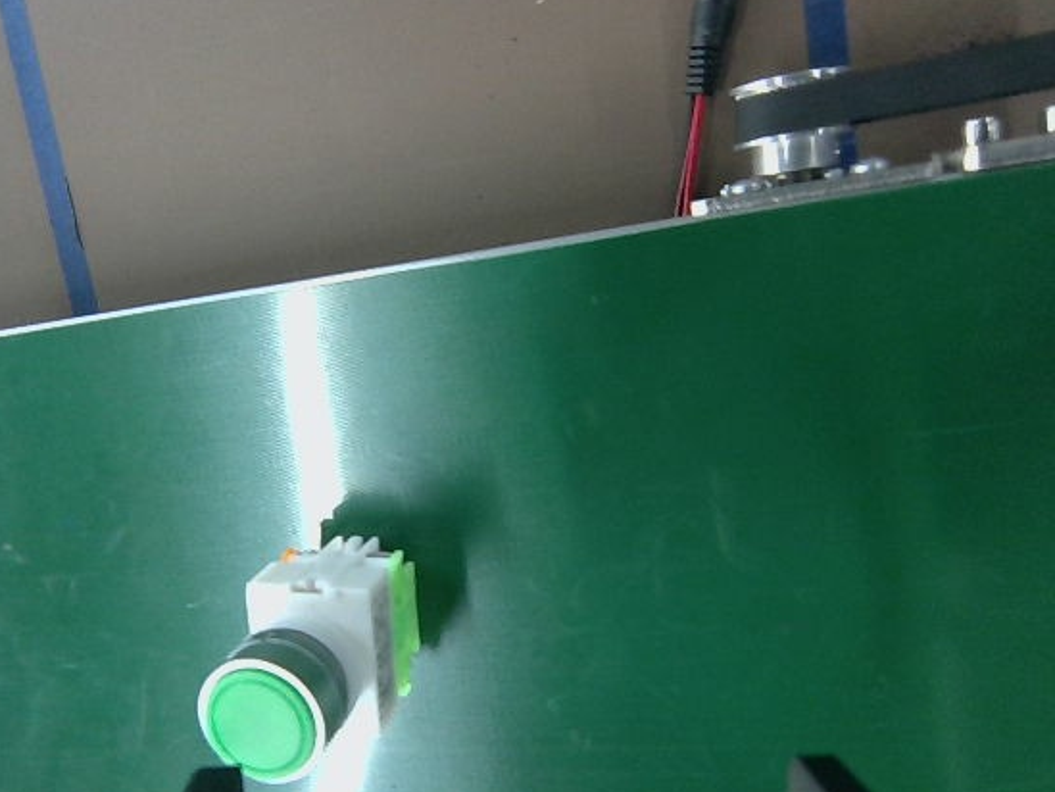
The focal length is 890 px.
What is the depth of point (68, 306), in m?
0.31
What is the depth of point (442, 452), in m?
0.21
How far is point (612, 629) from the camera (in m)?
0.21
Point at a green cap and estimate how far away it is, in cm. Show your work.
Location: (262, 727)
Edges: (211, 691), (310, 757)
Apparent size = sqrt((310 - 211)^2 + (757 - 691)^2) = 119 px
Actual size ≈ 2.5 cm
Depth = focal length * actual size / apparent size = 890 * 2.5 / 119 = 18.7 cm
